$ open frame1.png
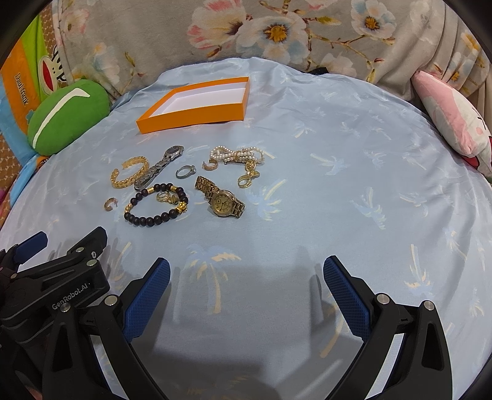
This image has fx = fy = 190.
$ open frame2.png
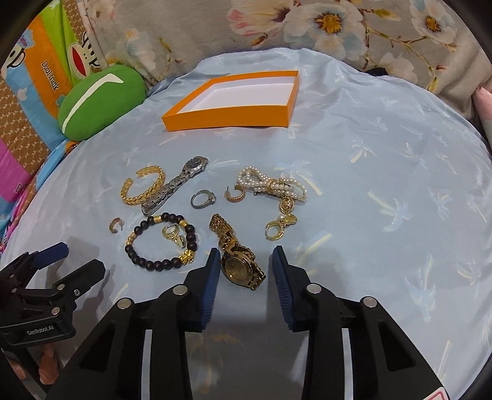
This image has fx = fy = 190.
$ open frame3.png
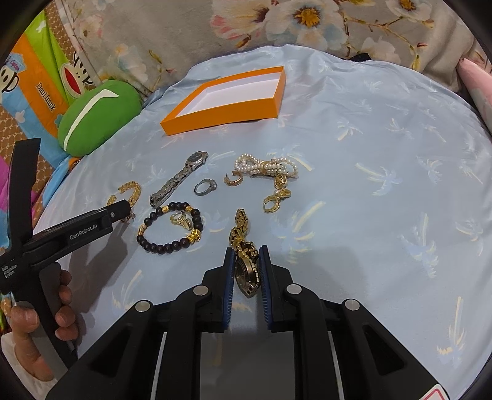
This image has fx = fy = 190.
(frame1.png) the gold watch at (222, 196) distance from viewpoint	160 mm
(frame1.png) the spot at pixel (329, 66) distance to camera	448 mm
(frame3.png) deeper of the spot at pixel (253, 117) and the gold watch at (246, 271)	the spot at pixel (253, 117)
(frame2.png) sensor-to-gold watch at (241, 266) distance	113 mm
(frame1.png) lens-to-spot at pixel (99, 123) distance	407 mm
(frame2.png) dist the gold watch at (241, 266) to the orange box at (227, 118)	203 mm
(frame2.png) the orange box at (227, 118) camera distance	240 mm
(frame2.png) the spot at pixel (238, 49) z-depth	398 mm
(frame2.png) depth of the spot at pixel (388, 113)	250 mm
